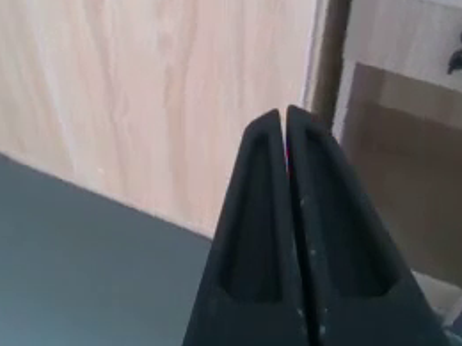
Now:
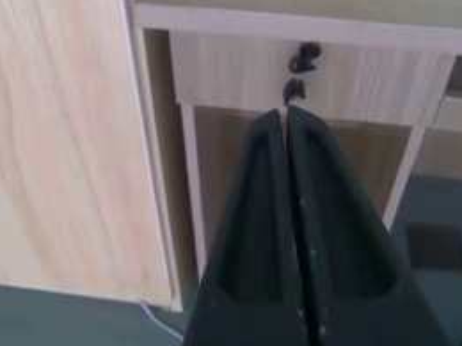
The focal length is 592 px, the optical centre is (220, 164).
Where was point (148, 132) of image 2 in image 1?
[308, 81]
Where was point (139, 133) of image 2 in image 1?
[300, 80]
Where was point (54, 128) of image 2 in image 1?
[225, 62]
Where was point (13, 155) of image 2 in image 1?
[182, 81]
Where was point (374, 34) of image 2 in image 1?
out of view
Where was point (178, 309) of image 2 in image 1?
hidden
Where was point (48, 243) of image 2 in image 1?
[187, 173]
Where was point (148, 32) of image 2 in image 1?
out of view
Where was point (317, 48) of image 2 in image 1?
out of view
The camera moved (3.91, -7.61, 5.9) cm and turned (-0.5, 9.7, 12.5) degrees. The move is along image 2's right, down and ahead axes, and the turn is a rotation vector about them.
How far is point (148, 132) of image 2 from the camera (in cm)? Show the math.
In image 1: (308, 81)
Lens distortion: small
Corrected for the turn = (308, 81) rotated by (0.5, -9.7, -12.5) degrees = (188, 70)
Parallax in y = 70 − 132 = -62 px
Pixels from centre = 70 − 164 = -94 px
Depth = (focal length × move down − pixels from centre × move ahead) ÷ parallax = (592 × (-7.61) − (-94) × 5.9) ÷ (-62) = (-4505.12 − (-554.6)) ÷ (-62) = -3950.52 ÷ (-62) = 63.7 cm
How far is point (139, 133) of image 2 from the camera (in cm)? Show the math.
In image 1: (300, 80)
Lens distortion: small
Corrected for the turn = (300, 80) rotated by (0.5, -9.7, -12.5) degrees = (180, 71)
Parallax in y = 71 − 133 = -62 px
Pixels from centre = 71 − 164 = -93 px
Depth = (focal length × move down − pixels from centre × move ahead) ÷ parallax = (592 × (-7.61) − (-93) × 5.9) ÷ (-62) = (-4505.12 − (-548.7)) ÷ (-62) = -3956.42 ÷ (-62) = 63.8 cm
